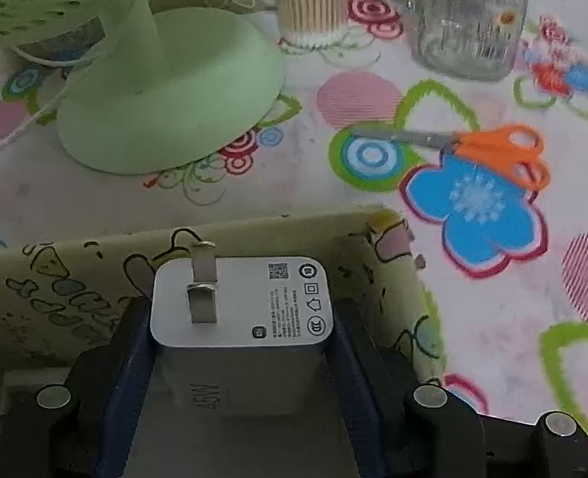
The estimated depth of point (x=459, y=78) from the camera is 295 mm.
The camera sees point (x=137, y=175) at a depth of 268 mm.
A straight line from point (x=364, y=397) to point (x=258, y=429) would be 109 mm long.
Between point (x=258, y=429) and point (x=300, y=59), the one more in the foreground is point (x=258, y=429).
